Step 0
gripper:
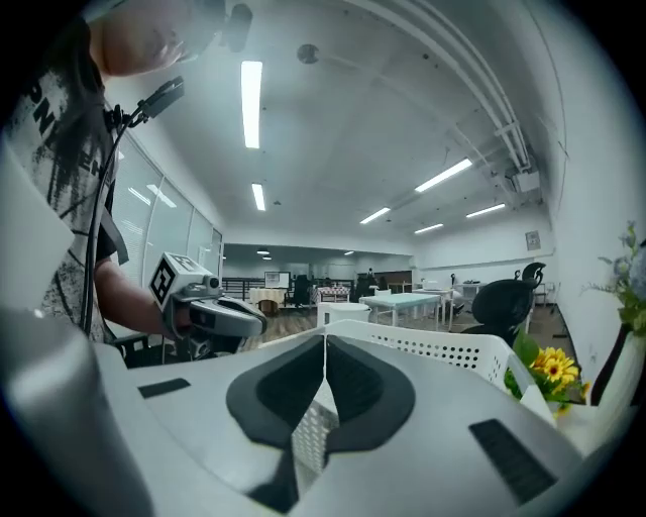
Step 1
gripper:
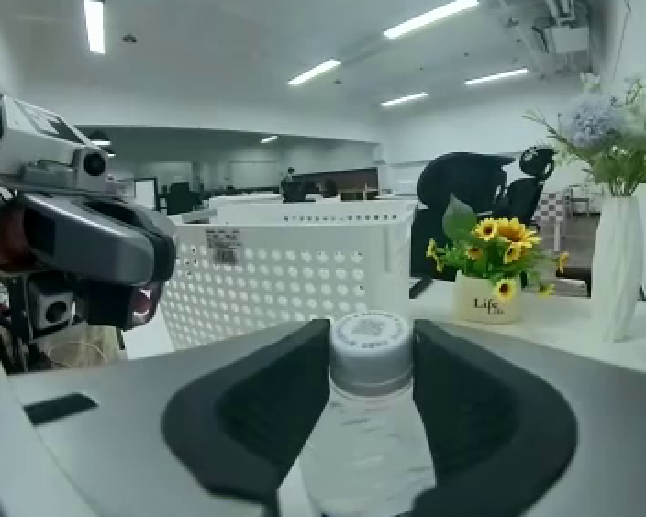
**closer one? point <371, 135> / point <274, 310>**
point <274, 310>

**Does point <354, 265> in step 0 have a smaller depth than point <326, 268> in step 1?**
no

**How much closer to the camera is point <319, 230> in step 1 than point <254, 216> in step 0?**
4.52 m

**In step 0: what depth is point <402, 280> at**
5.90 m

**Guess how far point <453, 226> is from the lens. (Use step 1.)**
0.43 m

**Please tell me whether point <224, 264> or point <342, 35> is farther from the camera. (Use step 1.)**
point <342, 35>

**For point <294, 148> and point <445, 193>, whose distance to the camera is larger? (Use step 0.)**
point <445, 193>

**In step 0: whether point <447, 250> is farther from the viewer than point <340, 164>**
yes

